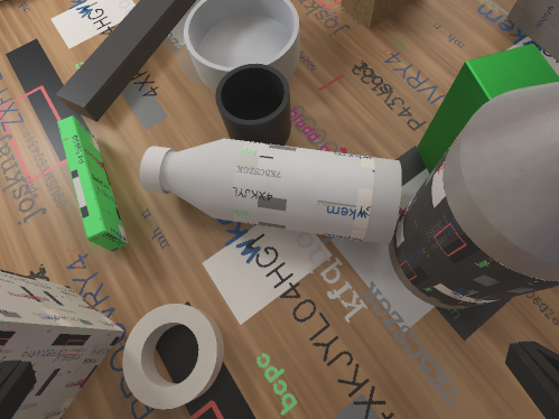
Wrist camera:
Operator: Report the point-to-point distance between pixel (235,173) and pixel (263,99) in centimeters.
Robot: 9
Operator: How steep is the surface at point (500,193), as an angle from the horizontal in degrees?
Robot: 59
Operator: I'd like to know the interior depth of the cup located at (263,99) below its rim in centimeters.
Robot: 4
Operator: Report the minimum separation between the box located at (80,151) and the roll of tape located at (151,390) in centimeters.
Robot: 5
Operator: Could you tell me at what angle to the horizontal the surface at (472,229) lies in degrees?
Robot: 90
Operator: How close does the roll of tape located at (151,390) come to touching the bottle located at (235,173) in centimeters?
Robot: 5
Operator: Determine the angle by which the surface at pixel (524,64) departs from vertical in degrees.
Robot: 90
